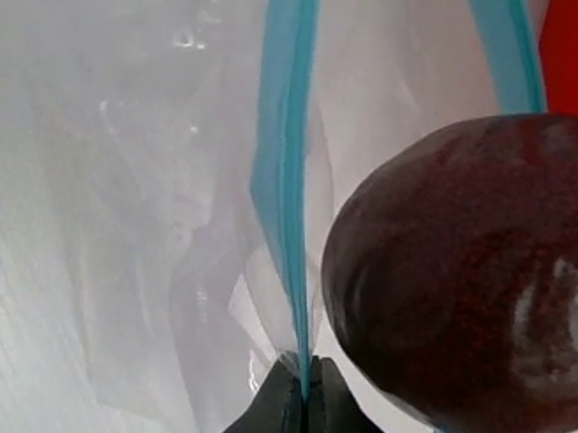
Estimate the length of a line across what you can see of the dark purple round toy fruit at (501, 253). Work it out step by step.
Actual span ≈ 5.3 cm
Edge pixels: (454, 126), (567, 429)
Apparent span = √((567 - 454)² + (429 - 126)²) = 323 px
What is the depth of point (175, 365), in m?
0.28
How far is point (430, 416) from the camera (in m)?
0.12
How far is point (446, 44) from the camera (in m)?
0.28
